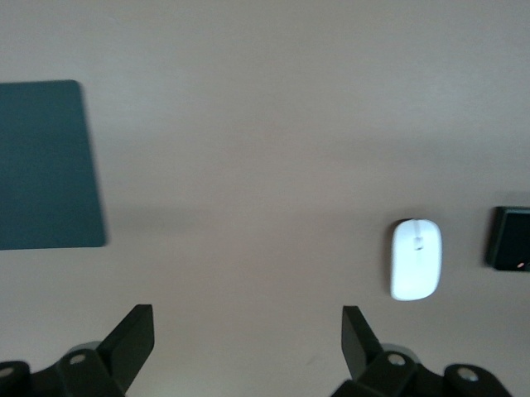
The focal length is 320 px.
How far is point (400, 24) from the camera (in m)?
0.350
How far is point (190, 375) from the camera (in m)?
0.475
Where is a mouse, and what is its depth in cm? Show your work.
Position in the image: (416, 241)
Edge pixels: (392, 260), (441, 260)
Apparent size = 441 - 392 = 49 px
True size ≈ 6.1 cm
Distance = focal length × true size / apparent size = 320 × 6.1 / 49 = 39.8 cm
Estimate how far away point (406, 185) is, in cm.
39.7
